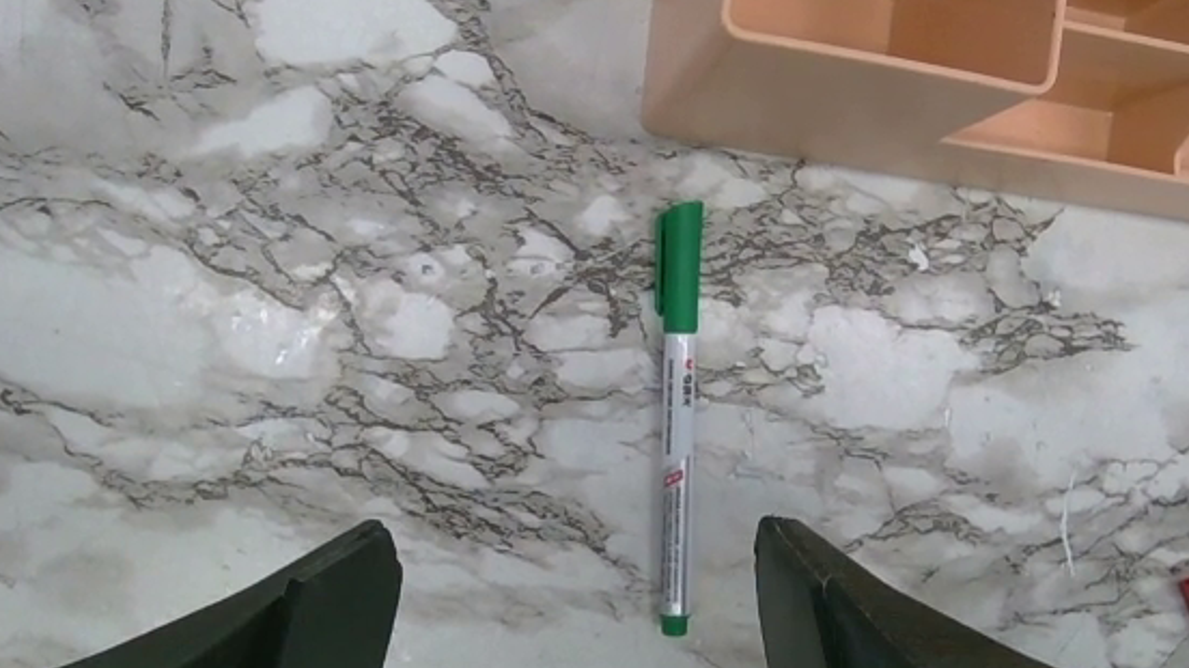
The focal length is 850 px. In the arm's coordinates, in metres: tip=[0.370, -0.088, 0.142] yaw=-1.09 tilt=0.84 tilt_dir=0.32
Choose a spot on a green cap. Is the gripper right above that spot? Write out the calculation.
Green cap: at (681, 225)
Going straight down, the gripper lands at: (521, 470)
Offset right in the picture: about 0.050 m
Offset up in the picture: about 0.078 m
Picture right, in the arm's axes = (cos(yaw), sin(yaw)) = (cos(-1.09), sin(-1.09)) = (0.462, -0.887)
Picture up, in the arm's axes = (-sin(yaw), cos(yaw)) = (0.887, 0.462)
Move = offset right * picture right + offset up * picture up = 0.050 * (0.462, -0.887) + 0.078 * (0.887, 0.462) = (0.092, -0.008) m
Goal = tip + move = (0.370, -0.088) + (0.092, -0.008) = (0.462, -0.096) m
Distance to move = sqrt(0.092^2 + (-0.008)^2) = 0.092 m
Lined up (within 0.02 m)? 0.092 >= 0.02, so no
